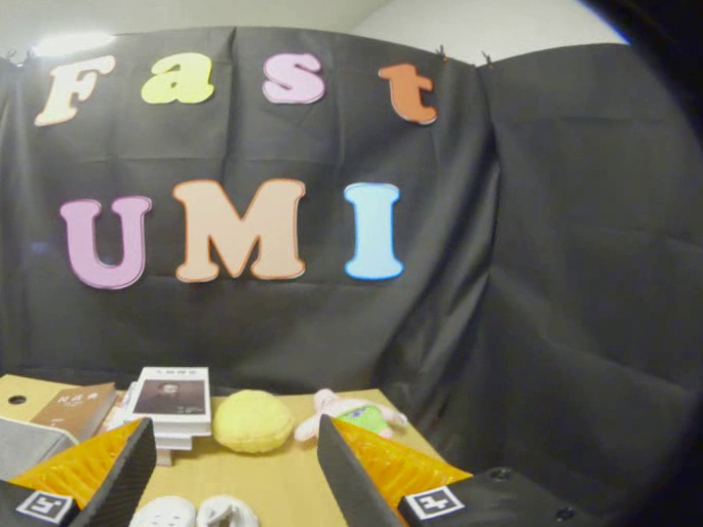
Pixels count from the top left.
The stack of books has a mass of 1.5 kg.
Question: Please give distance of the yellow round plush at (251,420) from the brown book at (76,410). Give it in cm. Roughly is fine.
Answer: Around 38cm

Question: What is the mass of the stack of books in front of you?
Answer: The stack of books has a mass of 1.5 kg.

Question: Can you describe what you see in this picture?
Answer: I see a gripper with two orange-lined fingers facing a light wooden surface that holds books, soft toys and a pair of white shoes, with a dark letter-covered curtain behind.

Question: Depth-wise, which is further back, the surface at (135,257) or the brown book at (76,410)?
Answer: The surface at (135,257)

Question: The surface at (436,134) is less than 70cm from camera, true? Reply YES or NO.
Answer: NO

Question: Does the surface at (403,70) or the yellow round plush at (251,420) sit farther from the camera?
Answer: The surface at (403,70)

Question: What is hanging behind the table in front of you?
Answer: A black cloth with large colourful letters on it hangs behind the table.

